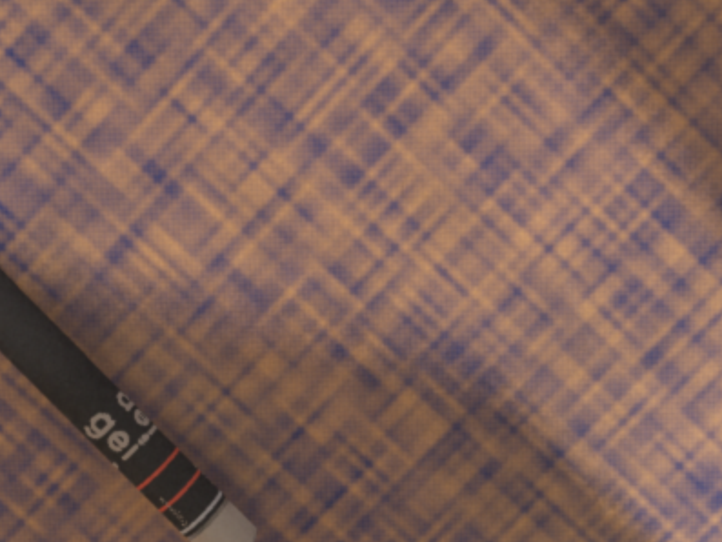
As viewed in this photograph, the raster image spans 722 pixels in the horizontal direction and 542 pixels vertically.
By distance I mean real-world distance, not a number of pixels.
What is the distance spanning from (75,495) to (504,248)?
0.116m

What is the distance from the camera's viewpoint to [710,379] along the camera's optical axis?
0.723 ft

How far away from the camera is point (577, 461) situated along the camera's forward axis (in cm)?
22.4

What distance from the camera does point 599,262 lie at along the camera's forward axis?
217 mm

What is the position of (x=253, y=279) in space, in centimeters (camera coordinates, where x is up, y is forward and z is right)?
(-0.2, 21.9, -2.4)

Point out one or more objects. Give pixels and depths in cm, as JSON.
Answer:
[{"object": "marker", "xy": [79, 390], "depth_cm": 21.1}]

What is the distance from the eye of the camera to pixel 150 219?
0.714 ft

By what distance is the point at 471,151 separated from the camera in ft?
0.701

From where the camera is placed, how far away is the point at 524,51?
8.28 inches

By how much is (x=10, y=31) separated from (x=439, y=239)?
0.349ft

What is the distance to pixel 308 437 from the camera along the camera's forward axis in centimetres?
22.4

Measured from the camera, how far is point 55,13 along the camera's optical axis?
21.1cm

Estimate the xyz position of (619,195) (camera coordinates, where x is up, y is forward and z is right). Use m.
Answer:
(0.017, 0.215, 0.059)
